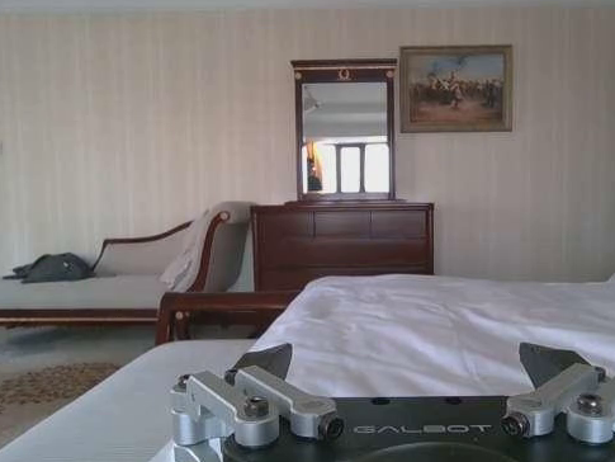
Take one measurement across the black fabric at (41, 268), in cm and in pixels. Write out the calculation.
Physical size ≈ 52.3 cm
Edges: (12, 270), (88, 265)
Size in pixels = √((88 - 12)² + (270 - 265)²) = 76 px
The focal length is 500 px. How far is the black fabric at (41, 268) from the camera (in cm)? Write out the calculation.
Distance = focal length × physical size / size in pixels = 500 × 52.3 / 76 = 344.1 cm
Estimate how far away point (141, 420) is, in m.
1.05
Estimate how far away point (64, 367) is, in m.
2.72
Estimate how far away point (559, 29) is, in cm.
357.7
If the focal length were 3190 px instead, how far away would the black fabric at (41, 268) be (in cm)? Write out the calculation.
Distance = focal length × physical size / size in pixels = 3190 × 52.3 / 76 = 2195.2 cm
